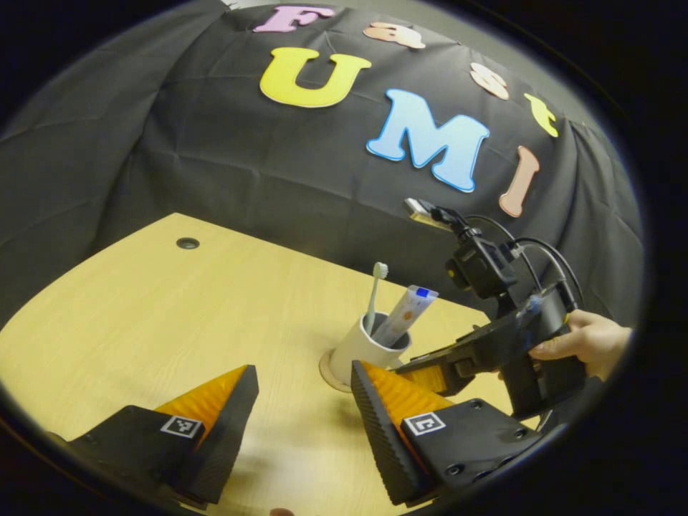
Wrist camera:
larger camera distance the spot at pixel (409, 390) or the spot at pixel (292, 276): The spot at pixel (292, 276)
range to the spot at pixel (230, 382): 10.2 cm
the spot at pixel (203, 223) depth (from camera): 63.8 cm
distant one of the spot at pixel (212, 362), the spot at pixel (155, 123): The spot at pixel (155, 123)
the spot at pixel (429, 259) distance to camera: 85.4 cm
